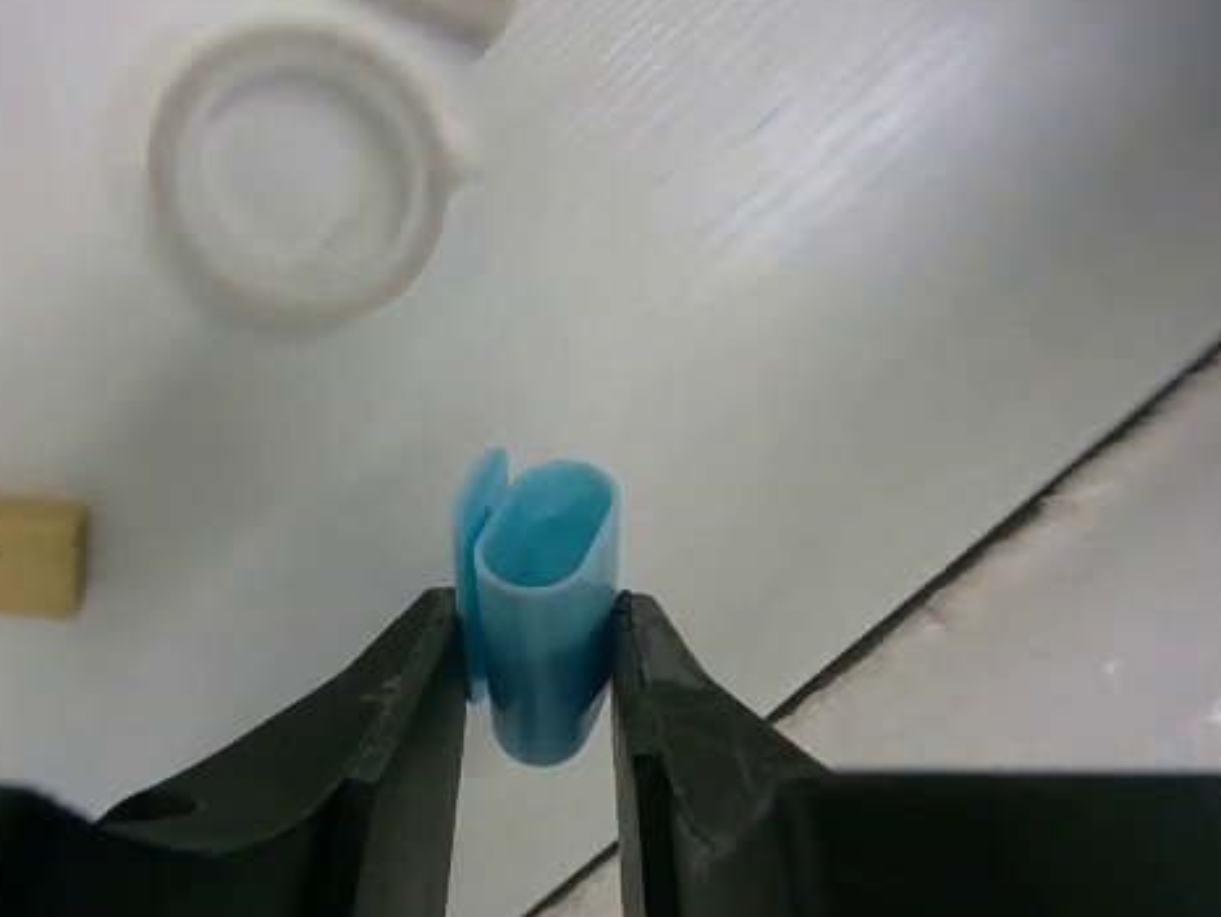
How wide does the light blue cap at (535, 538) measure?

0.7 inches

